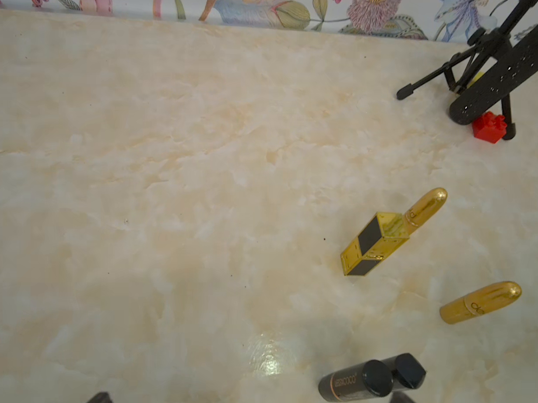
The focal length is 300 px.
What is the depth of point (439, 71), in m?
0.416
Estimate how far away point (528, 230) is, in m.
0.360
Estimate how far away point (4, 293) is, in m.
0.243
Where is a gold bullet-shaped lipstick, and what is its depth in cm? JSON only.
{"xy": [489, 299], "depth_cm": 24.2}
